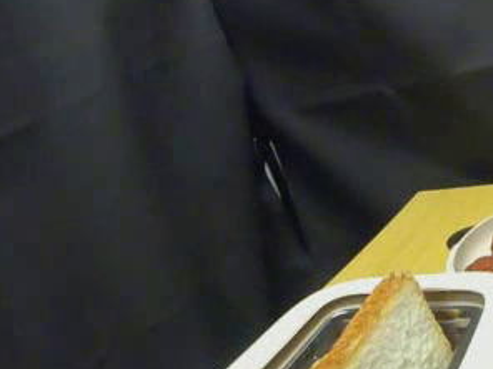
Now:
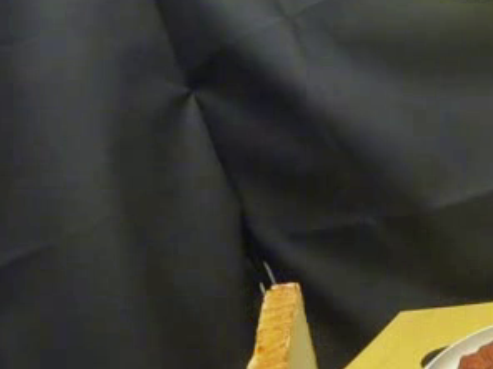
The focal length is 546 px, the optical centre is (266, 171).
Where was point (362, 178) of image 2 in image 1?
[377, 50]
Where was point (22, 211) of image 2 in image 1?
[10, 87]
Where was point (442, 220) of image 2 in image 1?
[464, 95]
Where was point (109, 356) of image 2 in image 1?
[104, 244]
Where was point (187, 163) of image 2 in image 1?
[188, 39]
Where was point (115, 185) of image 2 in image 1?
[111, 59]
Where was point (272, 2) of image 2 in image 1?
out of view
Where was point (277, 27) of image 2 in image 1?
out of view
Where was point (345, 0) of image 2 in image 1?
out of view
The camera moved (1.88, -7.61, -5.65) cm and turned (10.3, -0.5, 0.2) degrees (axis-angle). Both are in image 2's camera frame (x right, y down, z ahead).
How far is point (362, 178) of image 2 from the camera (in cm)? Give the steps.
Same point in image 1: (377, 50)
Lens distortion: too large to triangulate
Depth ≈ 84.7 cm
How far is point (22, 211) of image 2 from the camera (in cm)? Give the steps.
Same point in image 1: (10, 87)
Lens distortion: too large to triangulate
Depth ≈ 76.0 cm
